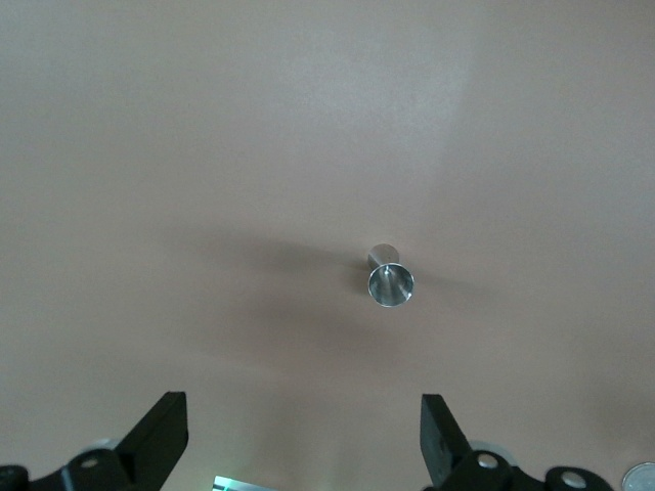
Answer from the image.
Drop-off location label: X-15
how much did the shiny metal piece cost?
Can't tell from a photo.
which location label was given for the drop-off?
The drop-off label is X-15.
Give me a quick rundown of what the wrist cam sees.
A small shiny metal cup-like piece with a flared open end sits near the middle of a plain, pale greyish-beige surface, with soft shadows around it. Two black gripper fingers come in from the bottom edge, left and right. There's also a small bright greenish-white sliver at the bottom and part of a round pale disc in the bottom right corner.
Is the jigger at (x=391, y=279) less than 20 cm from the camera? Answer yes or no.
No
